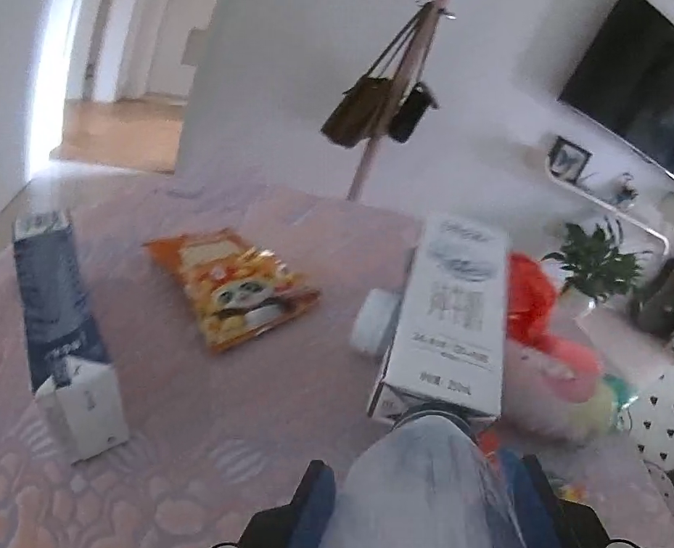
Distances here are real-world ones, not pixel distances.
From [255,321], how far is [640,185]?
2259 millimetres

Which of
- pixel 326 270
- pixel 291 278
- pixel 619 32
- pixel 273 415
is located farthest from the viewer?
pixel 619 32

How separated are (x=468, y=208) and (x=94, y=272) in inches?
72.07

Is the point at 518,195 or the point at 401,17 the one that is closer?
the point at 401,17

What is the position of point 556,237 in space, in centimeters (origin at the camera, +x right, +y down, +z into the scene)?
(106.5, -21.1, 201.4)

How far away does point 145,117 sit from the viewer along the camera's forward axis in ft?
8.52

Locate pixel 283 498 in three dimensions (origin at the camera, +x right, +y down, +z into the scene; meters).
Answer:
(-0.029, 0.103, 0.190)

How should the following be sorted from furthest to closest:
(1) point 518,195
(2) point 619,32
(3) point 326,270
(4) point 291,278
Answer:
(1) point 518,195 > (2) point 619,32 > (3) point 326,270 > (4) point 291,278

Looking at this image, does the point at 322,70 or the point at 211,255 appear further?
the point at 322,70

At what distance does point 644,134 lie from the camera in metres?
1.63

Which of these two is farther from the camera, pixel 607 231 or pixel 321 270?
pixel 607 231

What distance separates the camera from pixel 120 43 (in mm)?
2522

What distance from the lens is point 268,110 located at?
1.65 metres

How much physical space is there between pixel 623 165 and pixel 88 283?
220.1 cm

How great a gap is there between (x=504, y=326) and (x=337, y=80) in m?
1.58

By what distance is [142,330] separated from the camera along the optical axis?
251 mm

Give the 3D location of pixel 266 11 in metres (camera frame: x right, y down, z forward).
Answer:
(-0.299, -0.967, 1.423)

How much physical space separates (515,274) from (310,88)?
148.2 centimetres

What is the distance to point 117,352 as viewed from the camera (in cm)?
23.4

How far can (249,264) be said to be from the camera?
31.7 centimetres

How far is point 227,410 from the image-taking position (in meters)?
0.22

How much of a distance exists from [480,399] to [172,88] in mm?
3324

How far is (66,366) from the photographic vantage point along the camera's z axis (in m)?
0.16
